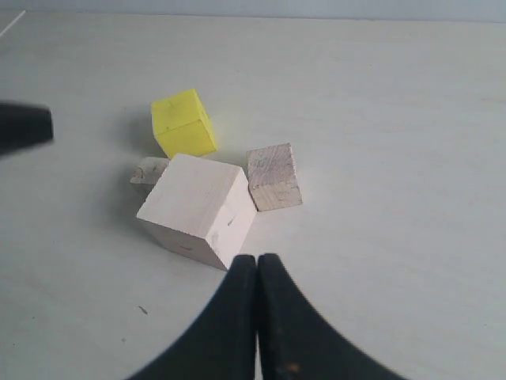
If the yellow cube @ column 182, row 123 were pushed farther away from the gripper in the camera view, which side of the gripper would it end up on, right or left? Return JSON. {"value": "left"}
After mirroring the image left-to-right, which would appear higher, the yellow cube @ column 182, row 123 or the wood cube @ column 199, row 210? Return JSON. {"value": "the yellow cube"}
